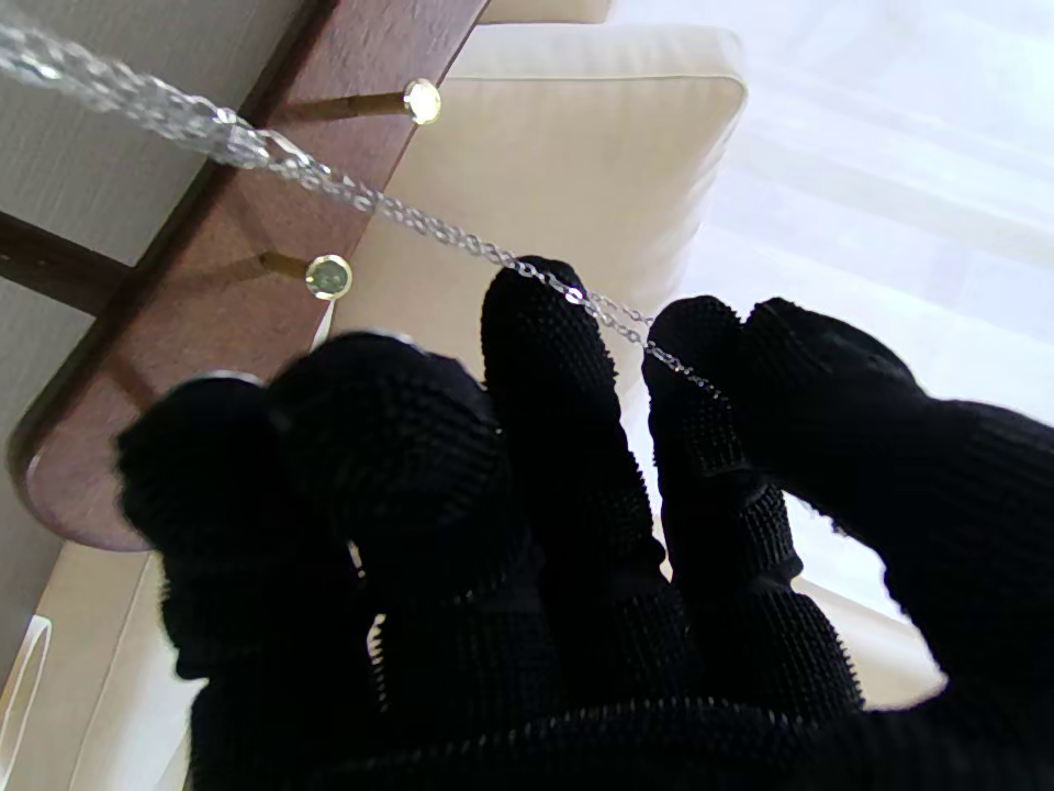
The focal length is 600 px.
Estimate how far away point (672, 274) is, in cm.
37.3
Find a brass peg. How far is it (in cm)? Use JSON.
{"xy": [414, 102], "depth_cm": 14.9}
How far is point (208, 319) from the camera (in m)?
0.140
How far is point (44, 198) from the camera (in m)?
0.273
